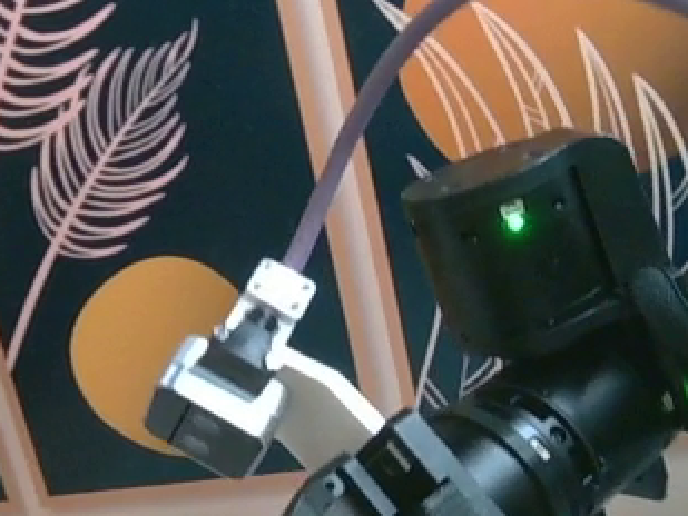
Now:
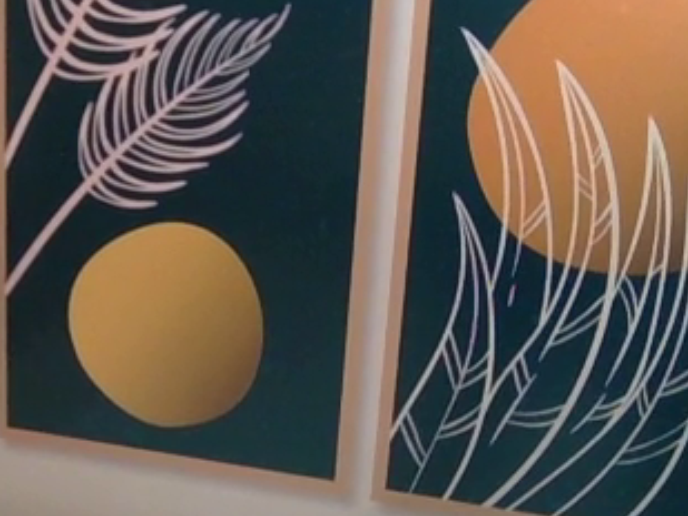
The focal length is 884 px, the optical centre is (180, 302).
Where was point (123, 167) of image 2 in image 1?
[84, 220]
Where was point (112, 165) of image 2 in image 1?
[73, 220]
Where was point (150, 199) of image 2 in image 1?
[119, 242]
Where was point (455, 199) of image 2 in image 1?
[411, 161]
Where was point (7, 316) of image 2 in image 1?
[17, 392]
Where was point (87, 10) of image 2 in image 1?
[5, 79]
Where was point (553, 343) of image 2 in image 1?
hidden
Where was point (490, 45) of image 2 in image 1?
[402, 4]
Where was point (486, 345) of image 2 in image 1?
hidden
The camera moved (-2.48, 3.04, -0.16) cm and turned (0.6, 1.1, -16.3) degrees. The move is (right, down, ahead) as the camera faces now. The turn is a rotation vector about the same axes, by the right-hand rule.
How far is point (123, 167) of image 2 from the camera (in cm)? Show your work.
In image 1: (84, 220)
Lens distortion: small
Corrected for the turn = (84, 220) rotated by (-0.6, -1.1, 16.3) degrees = (93, 203)
Parallax in y = 203 - 167 = 36 px
Pixels from centre = 203 - 302 = -99 px
Depth = (focal length · move down - pixels from centre · move ahead) / parallax = (884 · 3.04 - (-99) · (-0.16)) / 36 = (2687.36 - 15.84) / 36 = 2671.52 / 36 = 74.2 cm
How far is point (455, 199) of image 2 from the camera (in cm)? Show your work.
In image 1: (411, 161)
Lens distortion: small
Corrected for the turn = (411, 161) rotated by (-0.6, -1.1, 16.3) degrees = (422, 239)
Parallax in y = 239 - 199 = 40 px
Pixels from centre = 239 - 302 = -63 px
Depth = (focal length · move down - pixels from centre · move ahead) / parallax = (884 · 3.04 - (-63) · (-0.16)) / 40 = (2687.36 - 10.08) / 40 = 2677.28 / 40 = 66.9 cm
